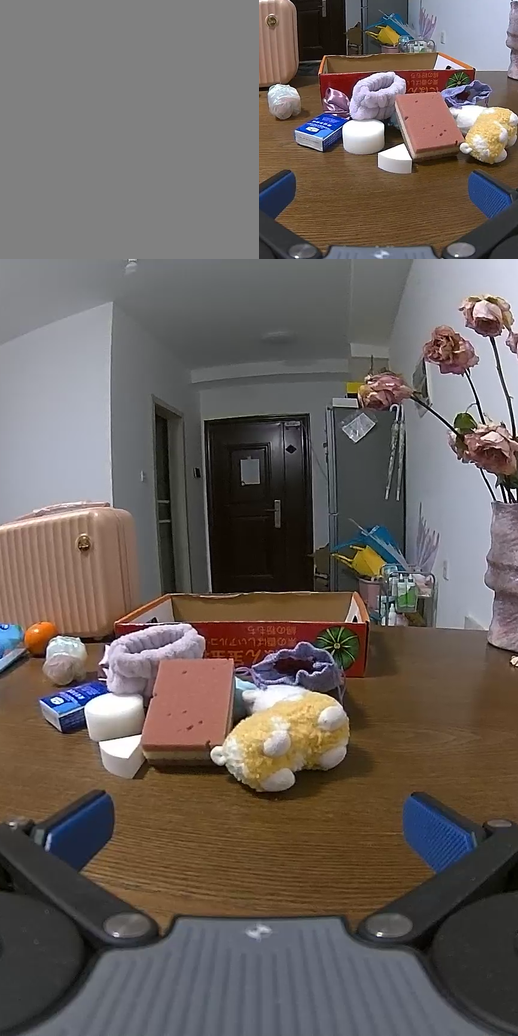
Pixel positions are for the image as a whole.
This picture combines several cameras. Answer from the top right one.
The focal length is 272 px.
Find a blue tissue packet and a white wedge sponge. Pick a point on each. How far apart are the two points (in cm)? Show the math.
Blue tissue packet: pixel (319, 133), depth ≈ 37.5 cm
White wedge sponge: pixel (395, 161), depth ≈ 32.5 cm
Offset in the image plane ≈ 10.8 cm
Depth offset = 37.5 - 32.5 = 5.0 cm
Total distance = sqrt(offset in the image plane^2 + depth offset^2) = sqrt(10.8^2 + 5.0^2) = 11.9 cm
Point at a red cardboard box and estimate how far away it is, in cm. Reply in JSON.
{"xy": [423, 81], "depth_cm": 55.0}
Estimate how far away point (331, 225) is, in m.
0.24
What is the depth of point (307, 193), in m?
0.29
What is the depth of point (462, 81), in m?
0.56
